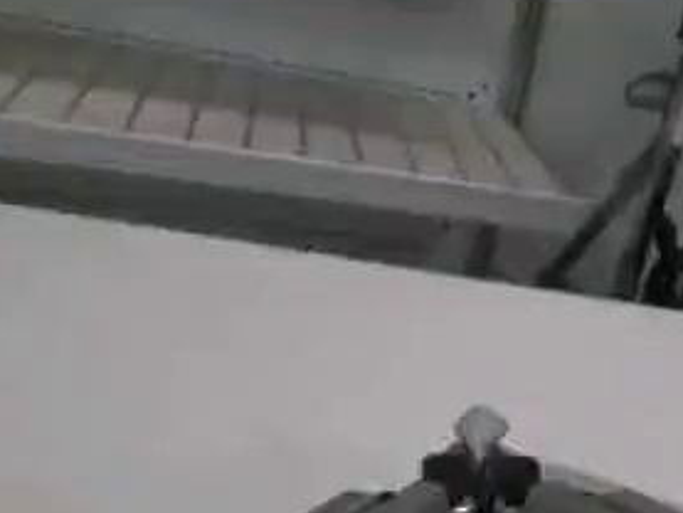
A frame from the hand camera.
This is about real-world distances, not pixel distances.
The point at x=178, y=205 and the point at x=432, y=181 are 47 centimeters apart.
Looking through the camera, the point at x=269, y=472 is about 31 centimeters away.
The scene depth at the point at x=178, y=205 is 118 centimeters.
The point at x=462, y=348 sits 42 centimeters from the camera.
Looking through the camera, the point at x=334, y=484 is about 31 centimeters away.
